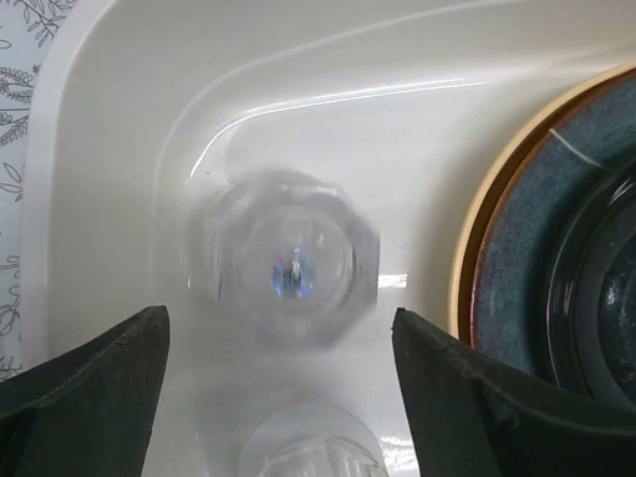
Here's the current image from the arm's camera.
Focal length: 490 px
Measured at the fingertips, my distance to the black plate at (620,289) is 134 millimeters.
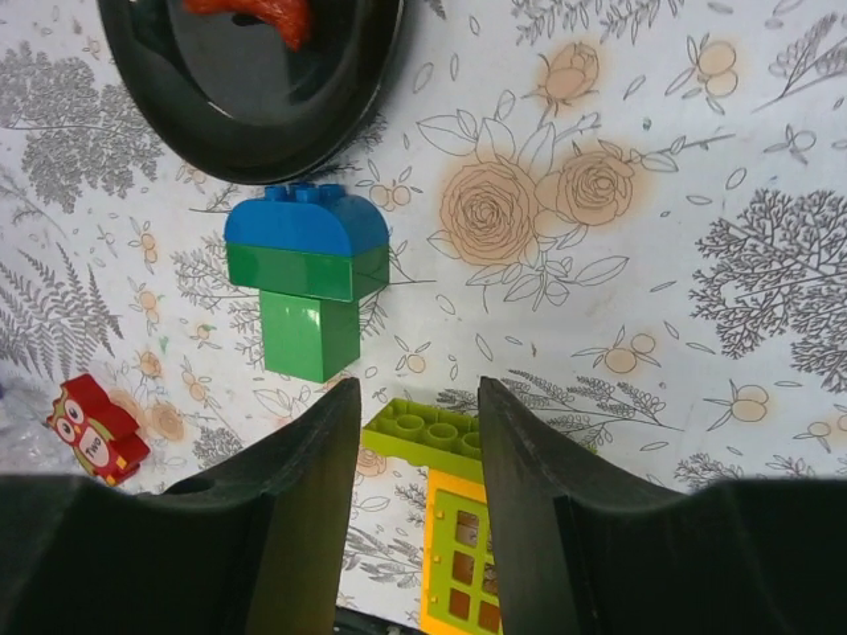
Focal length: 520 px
Measured at the fingertips, my distance to the black plate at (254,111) is 154 millimeters.
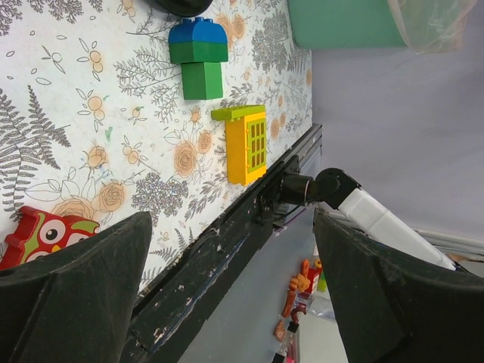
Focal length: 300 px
Measured at the fingertips, my distance to the blue-and-green block at (200,77) is 213 millimeters.
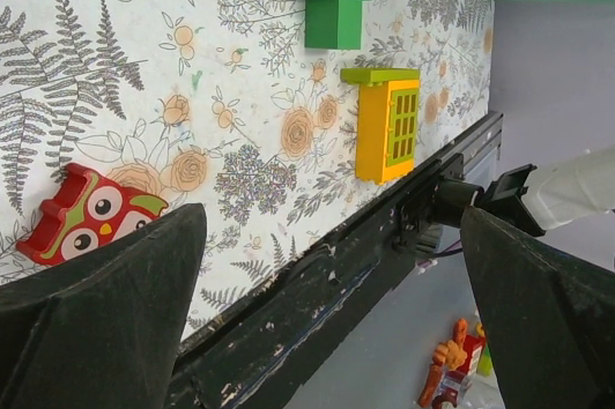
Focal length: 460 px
Measured at the fingertips, my distance to the blue-and-green block at (332,16) is 224 millimeters.
